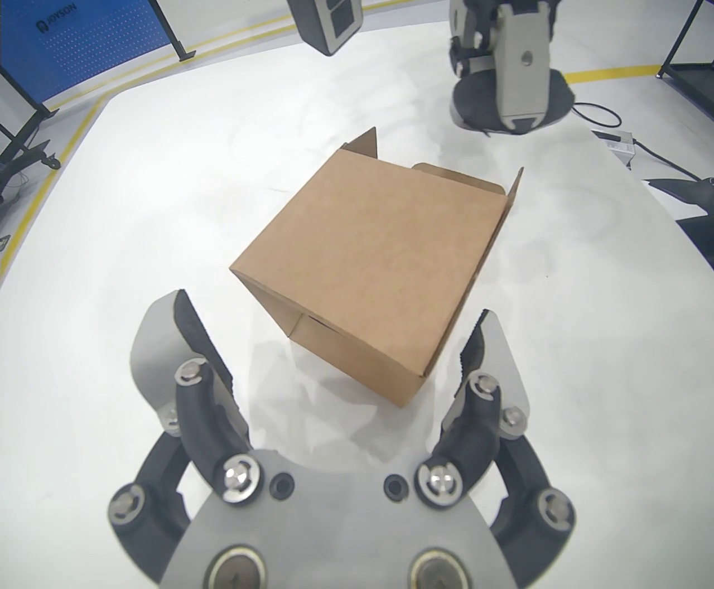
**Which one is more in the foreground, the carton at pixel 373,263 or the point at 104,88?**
The carton at pixel 373,263.

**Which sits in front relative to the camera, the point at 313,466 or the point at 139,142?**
The point at 313,466.

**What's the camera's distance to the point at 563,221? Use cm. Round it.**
~19 centimetres.

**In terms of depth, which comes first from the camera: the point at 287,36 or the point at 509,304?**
The point at 509,304.

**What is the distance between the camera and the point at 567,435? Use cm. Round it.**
~13 centimetres.

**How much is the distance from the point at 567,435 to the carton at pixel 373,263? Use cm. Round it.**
~13 centimetres.

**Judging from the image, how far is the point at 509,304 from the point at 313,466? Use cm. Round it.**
~15 centimetres.

